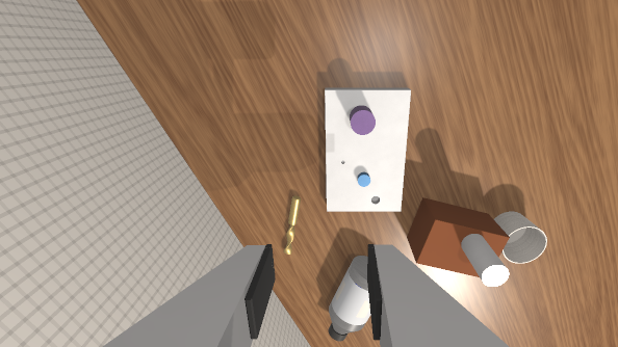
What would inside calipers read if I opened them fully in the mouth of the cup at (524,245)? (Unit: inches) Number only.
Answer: 2.2
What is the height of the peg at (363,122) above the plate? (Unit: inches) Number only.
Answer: 1.3
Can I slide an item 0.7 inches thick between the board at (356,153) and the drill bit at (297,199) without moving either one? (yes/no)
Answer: Yes
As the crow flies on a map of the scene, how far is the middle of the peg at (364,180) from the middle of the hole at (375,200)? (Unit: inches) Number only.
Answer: 1.4
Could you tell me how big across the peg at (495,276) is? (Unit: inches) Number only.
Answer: 1.2
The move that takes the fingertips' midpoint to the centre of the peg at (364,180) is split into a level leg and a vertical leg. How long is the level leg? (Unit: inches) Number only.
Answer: 3.4
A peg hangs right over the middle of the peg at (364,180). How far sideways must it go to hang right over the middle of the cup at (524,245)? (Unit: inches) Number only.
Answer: 9.1
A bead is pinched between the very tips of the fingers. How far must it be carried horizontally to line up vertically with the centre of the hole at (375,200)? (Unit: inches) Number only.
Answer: 4.8
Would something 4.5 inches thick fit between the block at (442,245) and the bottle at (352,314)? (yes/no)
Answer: No
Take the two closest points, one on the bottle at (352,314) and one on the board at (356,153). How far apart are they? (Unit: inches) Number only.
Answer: 3.0
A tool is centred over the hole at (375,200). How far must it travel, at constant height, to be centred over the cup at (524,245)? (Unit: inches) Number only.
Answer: 8.0
